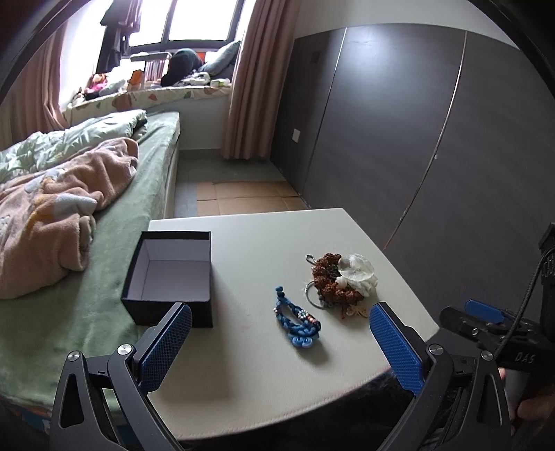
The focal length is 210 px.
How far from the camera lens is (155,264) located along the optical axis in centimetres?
28.4

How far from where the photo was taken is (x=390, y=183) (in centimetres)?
73.8

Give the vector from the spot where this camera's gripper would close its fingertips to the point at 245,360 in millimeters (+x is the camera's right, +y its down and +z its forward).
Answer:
(-38, 101, 85)

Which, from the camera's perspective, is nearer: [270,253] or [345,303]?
[345,303]

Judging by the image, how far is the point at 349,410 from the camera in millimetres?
491

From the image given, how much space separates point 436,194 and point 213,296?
709 millimetres

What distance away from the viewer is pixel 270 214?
1.455 feet

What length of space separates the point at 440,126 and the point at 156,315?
2.813 feet

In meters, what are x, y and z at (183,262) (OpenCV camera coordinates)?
(-0.145, 0.032, 0.300)

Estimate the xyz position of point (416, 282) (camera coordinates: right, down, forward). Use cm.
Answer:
(50.3, 15.3, 66.0)

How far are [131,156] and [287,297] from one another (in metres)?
0.575

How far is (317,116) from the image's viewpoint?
112.4 centimetres

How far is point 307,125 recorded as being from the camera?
1.243 m

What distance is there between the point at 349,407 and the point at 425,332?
1.461ft

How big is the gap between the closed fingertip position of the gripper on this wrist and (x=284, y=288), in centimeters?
18.2

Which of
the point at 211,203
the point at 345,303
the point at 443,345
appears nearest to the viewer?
the point at 345,303

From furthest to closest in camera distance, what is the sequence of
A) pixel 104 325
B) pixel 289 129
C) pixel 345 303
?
1. pixel 289 129
2. pixel 345 303
3. pixel 104 325

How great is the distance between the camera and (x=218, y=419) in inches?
6.07

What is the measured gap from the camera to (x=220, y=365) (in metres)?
0.204

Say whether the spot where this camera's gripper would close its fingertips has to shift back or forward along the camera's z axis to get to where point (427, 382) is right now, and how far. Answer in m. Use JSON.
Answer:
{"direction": "back", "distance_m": 0.084}

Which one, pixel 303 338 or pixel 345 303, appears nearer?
pixel 303 338

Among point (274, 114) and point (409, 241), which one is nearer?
point (409, 241)

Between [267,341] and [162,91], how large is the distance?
1799 mm

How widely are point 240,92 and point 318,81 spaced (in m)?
0.595

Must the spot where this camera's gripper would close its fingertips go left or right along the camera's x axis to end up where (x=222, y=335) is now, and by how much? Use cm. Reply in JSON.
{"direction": "left", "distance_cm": 6.8}

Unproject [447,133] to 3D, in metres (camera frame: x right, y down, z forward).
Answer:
(0.542, -0.348, 0.459)

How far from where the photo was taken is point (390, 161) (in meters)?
0.718
